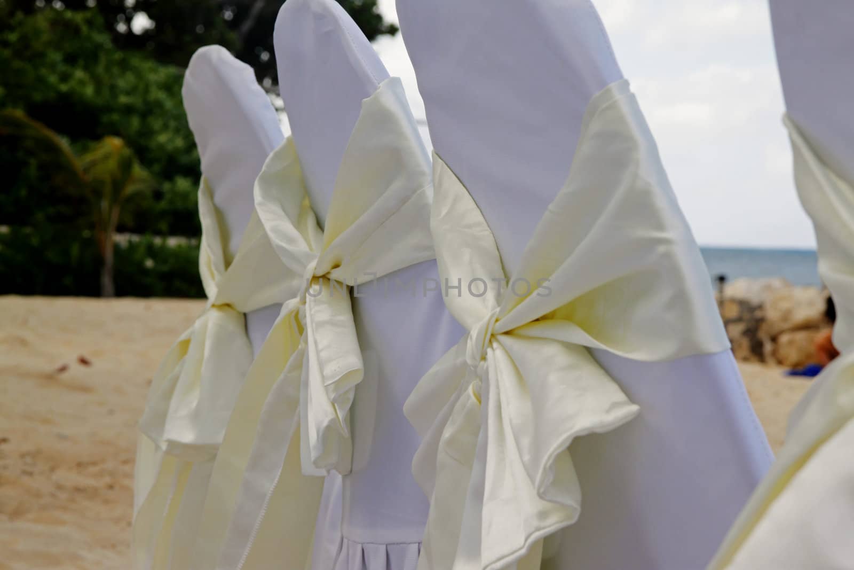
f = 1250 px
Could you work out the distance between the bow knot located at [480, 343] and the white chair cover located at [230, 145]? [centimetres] 42.3
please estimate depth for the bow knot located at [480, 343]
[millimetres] 1026
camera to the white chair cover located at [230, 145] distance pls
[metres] 1.308
